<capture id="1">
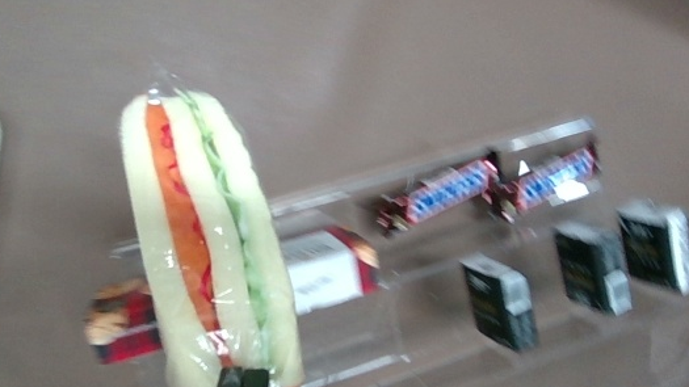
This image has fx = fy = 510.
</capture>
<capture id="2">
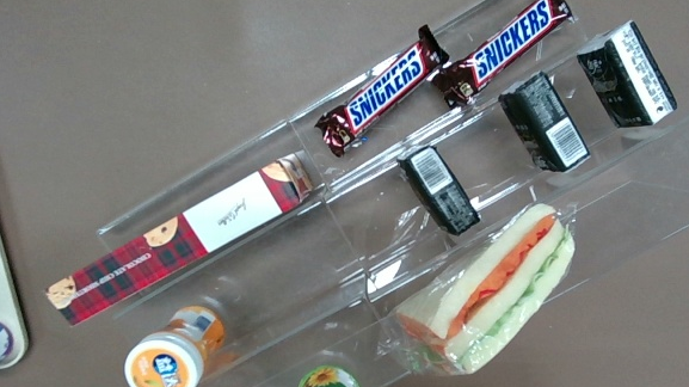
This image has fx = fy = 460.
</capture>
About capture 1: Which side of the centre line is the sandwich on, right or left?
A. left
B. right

A.

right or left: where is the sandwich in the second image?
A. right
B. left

A.

